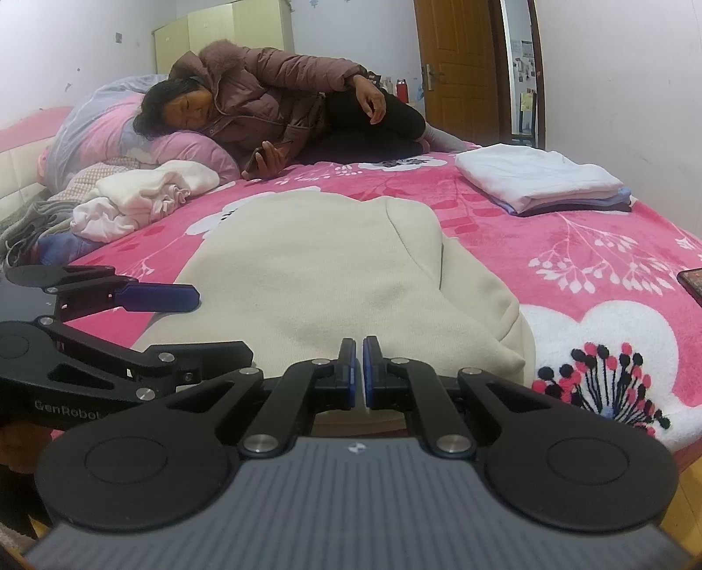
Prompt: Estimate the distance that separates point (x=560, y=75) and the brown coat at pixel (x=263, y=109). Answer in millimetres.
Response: 1658 mm

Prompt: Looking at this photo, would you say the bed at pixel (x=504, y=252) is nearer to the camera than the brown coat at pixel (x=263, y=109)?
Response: yes

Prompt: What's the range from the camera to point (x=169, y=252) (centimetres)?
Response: 45.1 cm

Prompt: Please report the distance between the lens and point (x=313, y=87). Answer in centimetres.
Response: 83.9 cm

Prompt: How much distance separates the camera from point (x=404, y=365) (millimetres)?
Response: 97 mm

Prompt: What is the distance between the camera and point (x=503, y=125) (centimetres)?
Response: 245.5 cm

